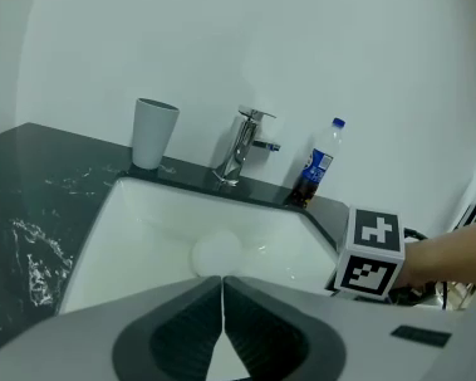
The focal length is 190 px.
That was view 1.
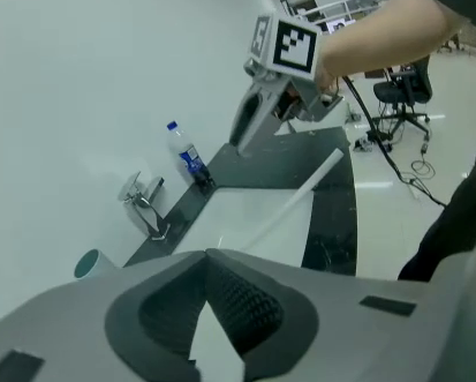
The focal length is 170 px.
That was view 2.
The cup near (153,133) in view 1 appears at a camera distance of 32.2 cm.
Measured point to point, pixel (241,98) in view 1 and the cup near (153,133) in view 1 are 24.1 cm apart.
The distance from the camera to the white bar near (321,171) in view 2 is 48.4 cm.
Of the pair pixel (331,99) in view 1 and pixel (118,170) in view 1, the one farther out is pixel (331,99) in view 1.
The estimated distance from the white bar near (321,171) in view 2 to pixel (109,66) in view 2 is 72.2 cm.
